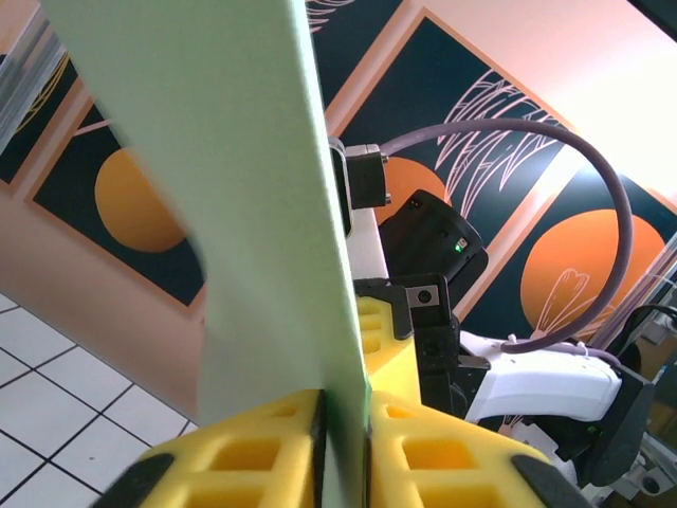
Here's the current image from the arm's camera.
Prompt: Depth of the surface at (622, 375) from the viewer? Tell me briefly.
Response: That's 382 mm.

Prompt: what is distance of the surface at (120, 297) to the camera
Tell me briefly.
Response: 698 mm.

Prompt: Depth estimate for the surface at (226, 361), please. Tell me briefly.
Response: 128 mm, roughly.

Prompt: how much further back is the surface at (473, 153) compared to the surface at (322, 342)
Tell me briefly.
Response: 606 mm behind.

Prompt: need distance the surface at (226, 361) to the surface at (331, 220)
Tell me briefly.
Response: Straight line: 80 mm.

